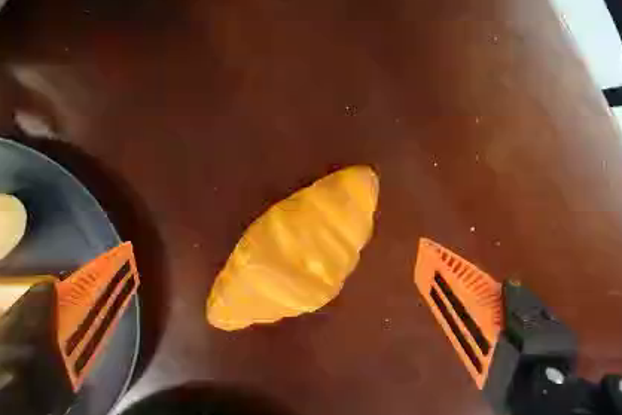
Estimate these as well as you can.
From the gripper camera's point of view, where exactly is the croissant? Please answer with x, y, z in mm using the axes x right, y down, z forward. 10, 45, 198
